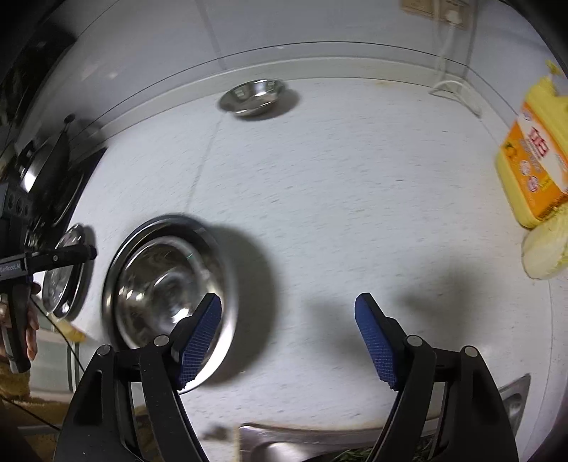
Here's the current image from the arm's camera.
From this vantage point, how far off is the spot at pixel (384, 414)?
Around 137 millimeters
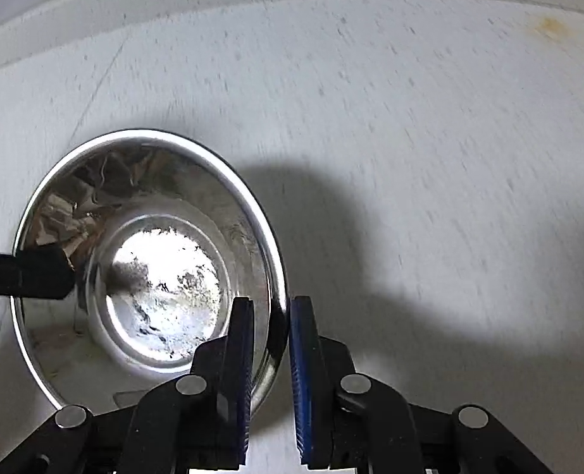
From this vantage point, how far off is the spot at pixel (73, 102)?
Around 257 millimeters
